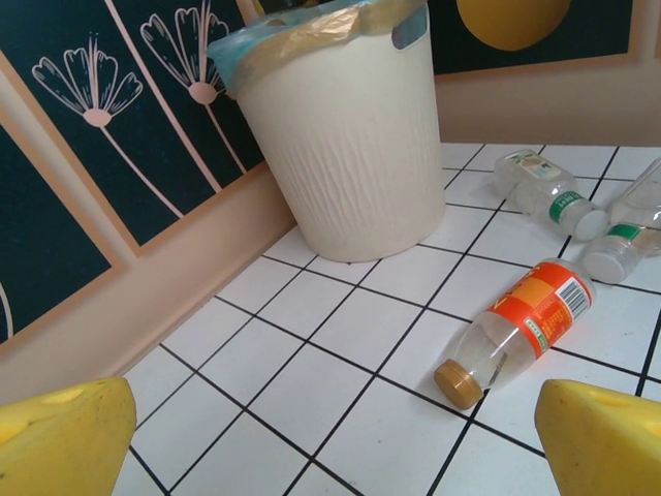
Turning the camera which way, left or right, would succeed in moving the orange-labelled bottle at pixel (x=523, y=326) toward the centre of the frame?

right

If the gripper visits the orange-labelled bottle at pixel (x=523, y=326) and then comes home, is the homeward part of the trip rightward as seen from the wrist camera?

no

